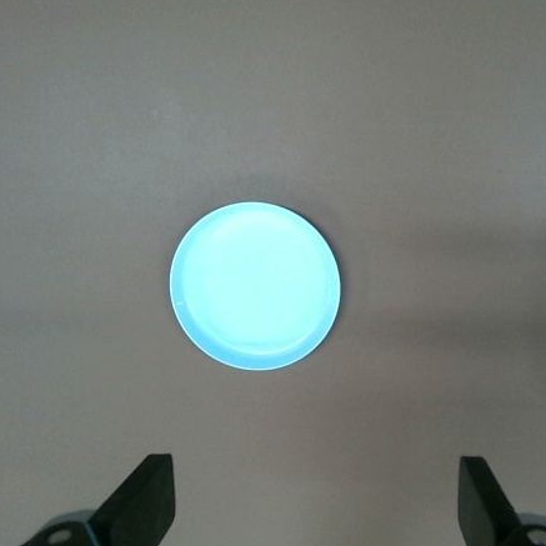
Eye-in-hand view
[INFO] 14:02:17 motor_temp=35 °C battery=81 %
Query: How far is the blue plate at (x=255, y=286) from the end effector fingertips?
Result: 394 mm
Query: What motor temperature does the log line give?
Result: The log line gives a motor temperature of 35 °C.
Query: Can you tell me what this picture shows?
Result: A round, pale blue plate-like object sits on a plain grey-brown surface, with two dark gripper fingers showing at the bottom corners.
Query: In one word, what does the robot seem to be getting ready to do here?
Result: Grasping
